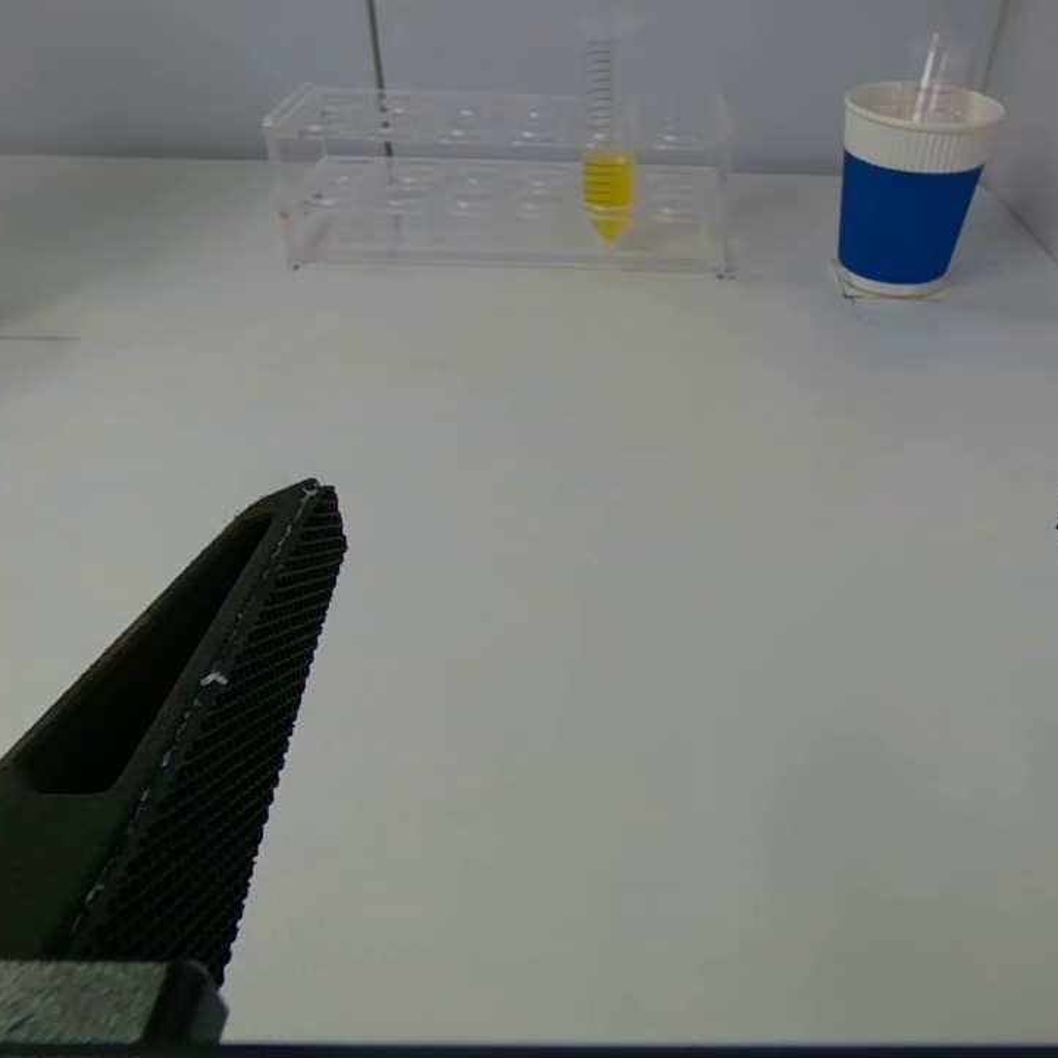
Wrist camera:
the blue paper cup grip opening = 6.2 cm
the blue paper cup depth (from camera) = 45.3 cm
